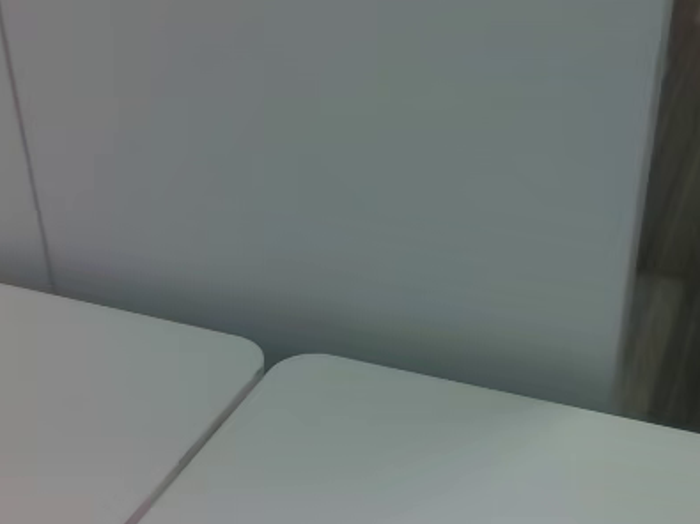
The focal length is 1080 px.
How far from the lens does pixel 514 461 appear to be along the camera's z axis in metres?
0.565

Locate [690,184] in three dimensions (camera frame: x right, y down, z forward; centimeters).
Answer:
(79.1, -17.9, 251.9)

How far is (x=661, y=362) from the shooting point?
190.4 cm

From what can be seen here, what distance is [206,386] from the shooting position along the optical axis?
634 mm

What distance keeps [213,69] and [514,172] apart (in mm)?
184

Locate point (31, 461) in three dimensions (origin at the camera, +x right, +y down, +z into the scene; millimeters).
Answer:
(-170, 107, 579)

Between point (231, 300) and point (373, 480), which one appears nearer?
point (373, 480)

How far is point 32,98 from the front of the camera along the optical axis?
0.690 metres

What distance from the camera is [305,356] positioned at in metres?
0.658

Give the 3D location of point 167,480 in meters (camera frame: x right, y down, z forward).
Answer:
(-0.095, 0.115, 0.564)

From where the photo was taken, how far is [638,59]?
21.09 inches

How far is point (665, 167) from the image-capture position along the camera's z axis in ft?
8.567

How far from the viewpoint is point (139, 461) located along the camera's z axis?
576 mm

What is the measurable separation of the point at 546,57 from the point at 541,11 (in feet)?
0.077

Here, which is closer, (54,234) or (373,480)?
(373,480)

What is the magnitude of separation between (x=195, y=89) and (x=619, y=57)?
0.807 ft

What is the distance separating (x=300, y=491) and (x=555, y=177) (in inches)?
8.45

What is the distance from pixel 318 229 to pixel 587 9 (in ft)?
0.688

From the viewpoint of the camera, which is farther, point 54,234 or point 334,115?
point 54,234

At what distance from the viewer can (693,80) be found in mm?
3100

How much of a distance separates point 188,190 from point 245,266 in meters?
0.060
